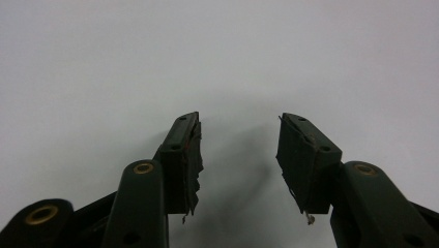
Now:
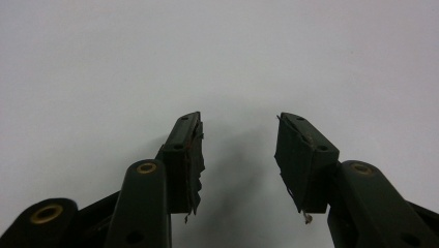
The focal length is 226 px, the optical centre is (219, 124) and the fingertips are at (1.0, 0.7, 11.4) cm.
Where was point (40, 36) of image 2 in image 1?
[43, 33]
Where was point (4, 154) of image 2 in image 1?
[7, 150]
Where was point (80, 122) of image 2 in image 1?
[81, 118]
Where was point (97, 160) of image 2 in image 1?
[99, 156]
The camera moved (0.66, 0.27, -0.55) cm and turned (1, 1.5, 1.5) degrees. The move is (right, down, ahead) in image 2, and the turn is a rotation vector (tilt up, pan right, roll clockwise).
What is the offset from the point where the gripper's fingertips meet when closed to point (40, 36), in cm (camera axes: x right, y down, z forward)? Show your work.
Same point in image 1: (43, 33)
Lens distortion: small
Without the rotation = (43, 33) rotated by (-1, -1.5, -1.5) degrees = (32, 40)
Parallax in x = 32 - 40 = -8 px, too small to triangulate
Depth by eye ≈ 17.2 cm
Right of the camera ≈ -13.8 cm
Down from the camera ≈ -6.8 cm
Offset = (right, down, depth) - fingertips = (-13.8, -6.8, 17.2) - (1.0, 0.7, 11.4) = (-14.8, -7.5, 5.8) cm
Between the fingers? no
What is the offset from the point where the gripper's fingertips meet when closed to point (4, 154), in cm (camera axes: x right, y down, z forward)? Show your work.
Same point in image 1: (7, 150)
Lens distortion: small
Without the rotation = (7, 150) rotated by (-1, -1.5, -1.5) degrees = (-4, 161)
Parallax in x = -4 - 4 = -8 px, too small to triangulate
Depth by eye ≈ 12.5 cm
Right of the camera = (x - centre x) × depth / focal length = (4 - 219) × 12.5 / 226 = -11.9 cm
Down from the camera = (y - centre y) × depth / focal length = (154 - 124) × 12.5 / 226 = 1.7 cm
Offset = (right, down, depth) - fingertips = (-11.9, 1.7, 12.5) - (1.0, 0.7, 11.4) = (-12.9, 1.0, 1.1) cm
Between the fingers? no
